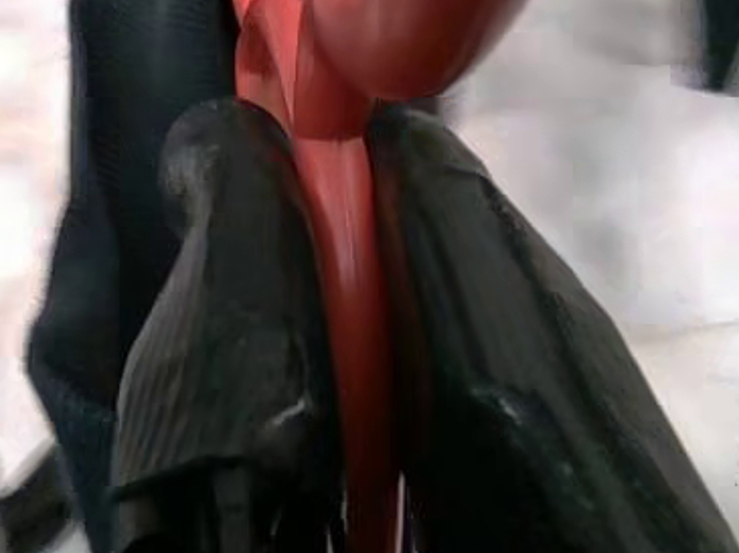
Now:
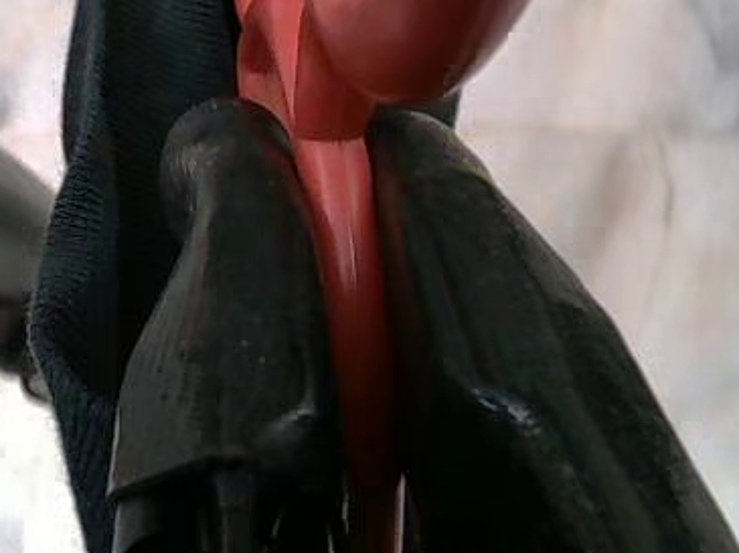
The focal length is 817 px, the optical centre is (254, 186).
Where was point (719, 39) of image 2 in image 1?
hidden
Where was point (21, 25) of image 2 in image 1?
out of view
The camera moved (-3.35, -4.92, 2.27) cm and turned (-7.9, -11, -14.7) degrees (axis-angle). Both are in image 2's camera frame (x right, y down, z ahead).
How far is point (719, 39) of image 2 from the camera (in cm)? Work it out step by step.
Same point in image 1: hidden, so can't triangulate
Depth ≈ 89.6 cm
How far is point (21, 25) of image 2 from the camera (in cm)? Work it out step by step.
Same point in image 1: out of view, so can't triangulate
Depth ≈ 108.3 cm
